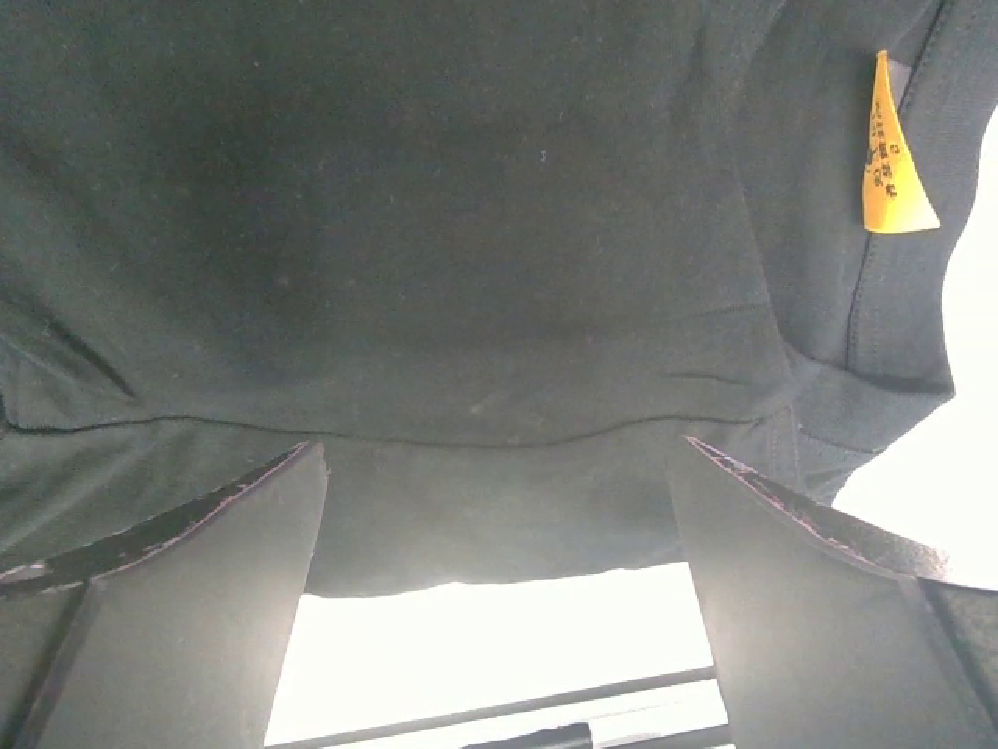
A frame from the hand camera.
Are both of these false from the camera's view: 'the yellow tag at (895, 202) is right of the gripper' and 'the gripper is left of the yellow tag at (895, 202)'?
no
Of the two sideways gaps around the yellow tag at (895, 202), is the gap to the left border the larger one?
yes
